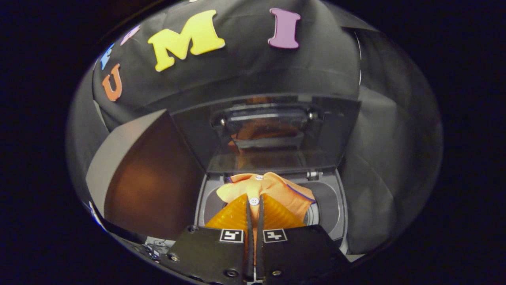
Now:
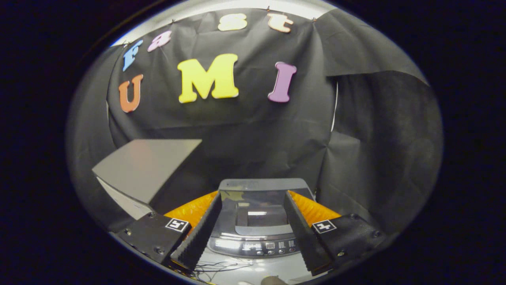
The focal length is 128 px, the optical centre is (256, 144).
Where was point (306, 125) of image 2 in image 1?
[326, 75]
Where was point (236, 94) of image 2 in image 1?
[222, 44]
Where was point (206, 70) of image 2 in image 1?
[179, 32]
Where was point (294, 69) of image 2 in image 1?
[297, 15]
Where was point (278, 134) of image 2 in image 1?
[290, 86]
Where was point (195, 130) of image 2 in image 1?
[183, 95]
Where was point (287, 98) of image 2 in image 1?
[295, 44]
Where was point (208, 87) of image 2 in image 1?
[185, 47]
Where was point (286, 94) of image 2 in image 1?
[293, 40]
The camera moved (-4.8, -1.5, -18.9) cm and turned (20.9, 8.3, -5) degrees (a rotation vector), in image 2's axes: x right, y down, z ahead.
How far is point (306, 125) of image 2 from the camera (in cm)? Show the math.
Match in image 1: (326, 75)
Lens distortion: too large to triangulate
Estimated depth ≈ 75.6 cm
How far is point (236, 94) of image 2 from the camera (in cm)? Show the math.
Match in image 1: (222, 44)
Lens distortion: too large to triangulate
Estimated depth ≈ 66.1 cm
